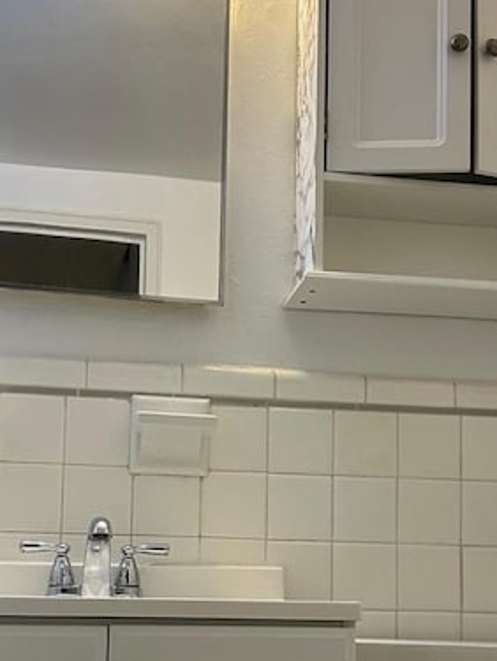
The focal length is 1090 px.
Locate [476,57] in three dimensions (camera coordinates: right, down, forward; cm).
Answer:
(39, -46, 196)

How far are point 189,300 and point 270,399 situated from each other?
0.22 m

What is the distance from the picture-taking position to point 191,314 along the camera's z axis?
6.43 ft

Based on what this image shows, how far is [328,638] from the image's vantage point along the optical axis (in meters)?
1.41

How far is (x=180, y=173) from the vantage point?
2.01m

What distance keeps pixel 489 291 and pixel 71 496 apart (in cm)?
80

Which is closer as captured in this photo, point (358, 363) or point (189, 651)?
point (189, 651)

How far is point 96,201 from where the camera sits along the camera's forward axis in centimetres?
197

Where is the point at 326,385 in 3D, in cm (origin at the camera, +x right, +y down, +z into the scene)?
(14, 10, 197)

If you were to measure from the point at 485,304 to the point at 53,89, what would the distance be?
33.5 inches

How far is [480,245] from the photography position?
2111 millimetres

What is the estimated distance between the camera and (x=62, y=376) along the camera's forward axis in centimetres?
188

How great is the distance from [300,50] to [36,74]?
1.57 ft

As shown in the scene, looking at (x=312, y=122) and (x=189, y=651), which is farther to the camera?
(x=312, y=122)

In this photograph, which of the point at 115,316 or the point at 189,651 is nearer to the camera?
the point at 189,651

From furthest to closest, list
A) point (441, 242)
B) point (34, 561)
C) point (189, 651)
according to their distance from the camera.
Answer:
point (441, 242) → point (34, 561) → point (189, 651)

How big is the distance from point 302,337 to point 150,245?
0.31 metres

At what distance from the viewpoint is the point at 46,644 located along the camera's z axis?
1.34m

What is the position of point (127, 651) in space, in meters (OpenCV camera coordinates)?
(-0.15, 0.41, 1.35)

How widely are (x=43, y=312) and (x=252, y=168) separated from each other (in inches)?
18.6

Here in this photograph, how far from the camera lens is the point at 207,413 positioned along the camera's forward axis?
74.8 inches

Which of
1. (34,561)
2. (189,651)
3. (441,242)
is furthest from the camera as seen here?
(441,242)

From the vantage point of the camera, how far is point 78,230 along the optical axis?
1.95 meters
